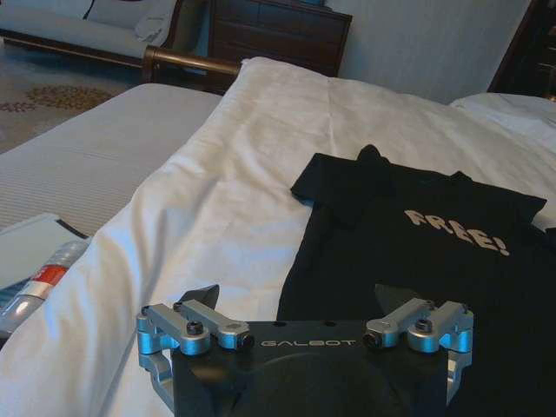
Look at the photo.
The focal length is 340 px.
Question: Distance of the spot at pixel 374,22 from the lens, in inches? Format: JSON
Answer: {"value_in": 125.3}

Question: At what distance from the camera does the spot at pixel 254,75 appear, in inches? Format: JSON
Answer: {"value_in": 51.1}

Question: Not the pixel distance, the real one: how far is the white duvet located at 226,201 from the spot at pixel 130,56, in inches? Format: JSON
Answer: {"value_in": 112.8}

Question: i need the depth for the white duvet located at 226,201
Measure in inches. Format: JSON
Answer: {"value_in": 19.3}

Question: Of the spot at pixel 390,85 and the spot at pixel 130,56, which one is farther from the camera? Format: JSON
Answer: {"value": "spot at pixel 390,85"}

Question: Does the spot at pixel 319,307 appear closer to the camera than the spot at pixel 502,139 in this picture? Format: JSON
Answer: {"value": true}

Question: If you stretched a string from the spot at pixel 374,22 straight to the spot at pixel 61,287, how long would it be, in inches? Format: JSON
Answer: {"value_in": 140.9}

